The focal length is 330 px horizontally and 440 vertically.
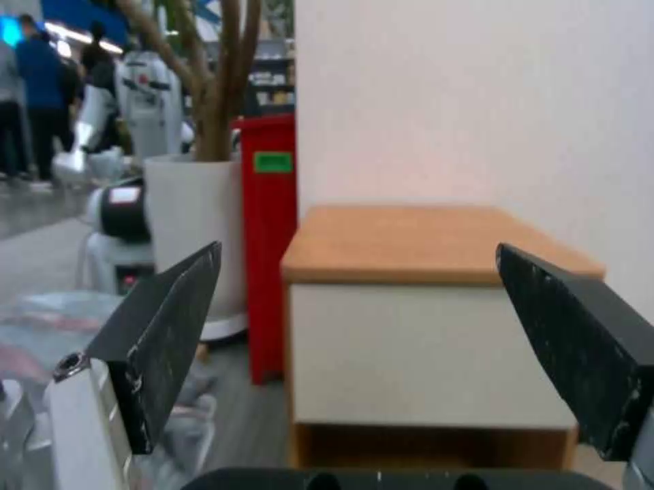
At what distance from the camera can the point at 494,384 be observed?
34.9 centimetres

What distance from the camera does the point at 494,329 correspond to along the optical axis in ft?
1.105

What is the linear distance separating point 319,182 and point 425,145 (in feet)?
0.645

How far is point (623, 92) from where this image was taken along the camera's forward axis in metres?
0.543

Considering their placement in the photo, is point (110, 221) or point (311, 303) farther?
point (110, 221)

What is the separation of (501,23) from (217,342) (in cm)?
90.4

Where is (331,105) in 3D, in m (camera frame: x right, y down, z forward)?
(0.005, -0.189, 0.595)

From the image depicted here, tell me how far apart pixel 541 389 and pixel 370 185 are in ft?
1.190

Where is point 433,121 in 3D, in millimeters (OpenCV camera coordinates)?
(185, -164, 584)

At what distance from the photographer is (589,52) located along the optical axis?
0.538 m

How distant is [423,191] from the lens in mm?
607

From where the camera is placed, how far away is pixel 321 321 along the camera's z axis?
0.365 metres

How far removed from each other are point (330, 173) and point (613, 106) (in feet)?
1.580

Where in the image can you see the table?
(436, 239)

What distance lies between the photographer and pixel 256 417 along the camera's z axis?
761 millimetres

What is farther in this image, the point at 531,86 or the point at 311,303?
the point at 531,86

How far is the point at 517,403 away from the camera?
1.159 feet

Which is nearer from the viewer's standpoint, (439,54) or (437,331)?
(437,331)
